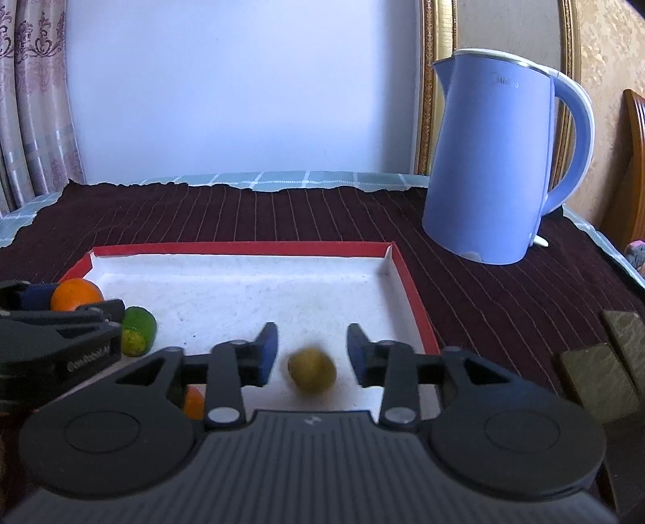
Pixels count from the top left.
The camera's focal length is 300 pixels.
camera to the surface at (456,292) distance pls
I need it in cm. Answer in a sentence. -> The surface at (456,292) has a depth from the camera of 26.1 centimetres.
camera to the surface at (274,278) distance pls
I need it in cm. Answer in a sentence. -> The surface at (274,278) has a depth from the camera of 27.6 centimetres.
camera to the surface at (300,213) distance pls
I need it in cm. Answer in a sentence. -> The surface at (300,213) has a depth from the camera of 40.3 centimetres.
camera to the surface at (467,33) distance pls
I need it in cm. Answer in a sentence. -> The surface at (467,33) has a depth from the camera of 44.9 centimetres.
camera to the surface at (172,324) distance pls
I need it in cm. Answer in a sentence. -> The surface at (172,324) has a depth from the camera of 22.8 centimetres.
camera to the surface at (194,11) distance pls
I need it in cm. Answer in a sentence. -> The surface at (194,11) has a depth from the camera of 58.8 centimetres.
